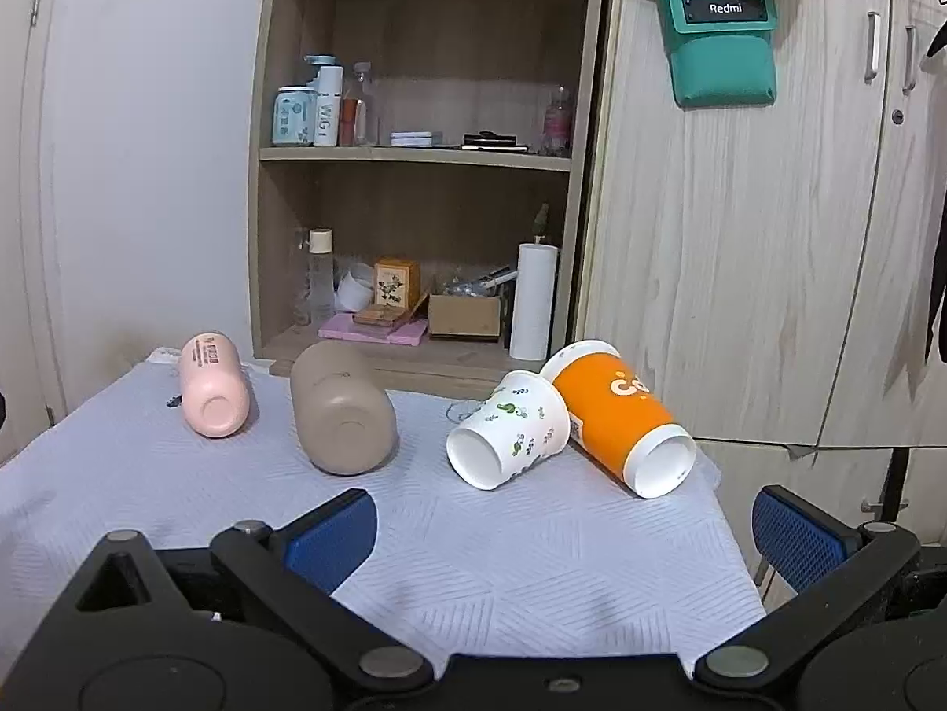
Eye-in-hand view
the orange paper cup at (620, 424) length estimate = 6 in.
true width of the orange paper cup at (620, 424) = 3 in.
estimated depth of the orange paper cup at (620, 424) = 17 in.
